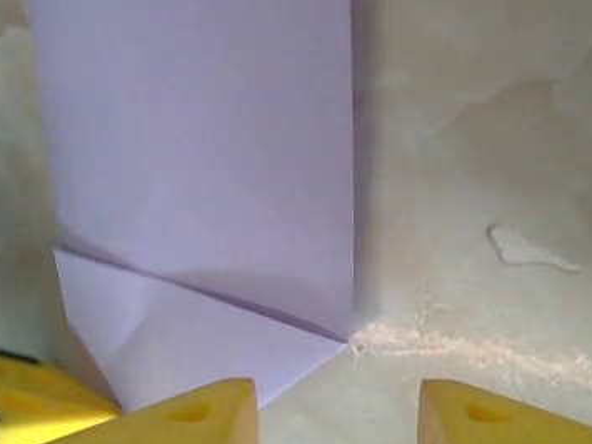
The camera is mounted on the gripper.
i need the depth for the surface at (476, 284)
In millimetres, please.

125 millimetres from the camera.

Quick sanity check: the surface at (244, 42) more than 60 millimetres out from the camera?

yep

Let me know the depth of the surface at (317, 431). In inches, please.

Roughly 6.3 inches.

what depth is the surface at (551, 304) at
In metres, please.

Close to 0.118 metres.

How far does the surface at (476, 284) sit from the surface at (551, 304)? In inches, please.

It comes to 0.6 inches.

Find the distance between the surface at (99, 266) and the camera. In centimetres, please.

Looks like 19.1 centimetres.

